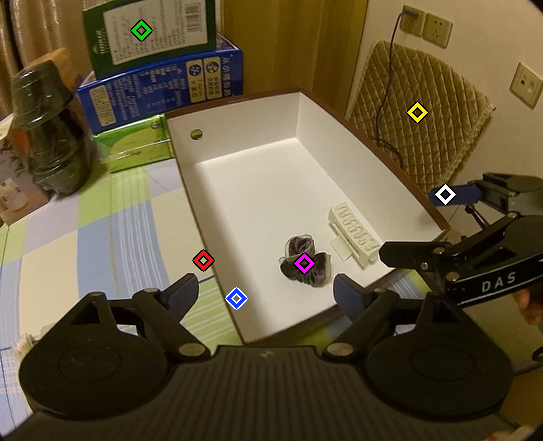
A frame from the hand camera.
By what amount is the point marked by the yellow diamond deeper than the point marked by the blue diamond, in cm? Estimated 28.5 cm.
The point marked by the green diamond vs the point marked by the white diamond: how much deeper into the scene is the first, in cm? Depth difference is 6.3 cm.
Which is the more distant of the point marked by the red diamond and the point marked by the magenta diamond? The point marked by the red diamond, it's more distant.
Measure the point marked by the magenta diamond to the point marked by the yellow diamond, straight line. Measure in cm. Looks like 60.0 cm.
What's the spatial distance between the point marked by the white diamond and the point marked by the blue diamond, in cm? The distance is about 25.9 cm.
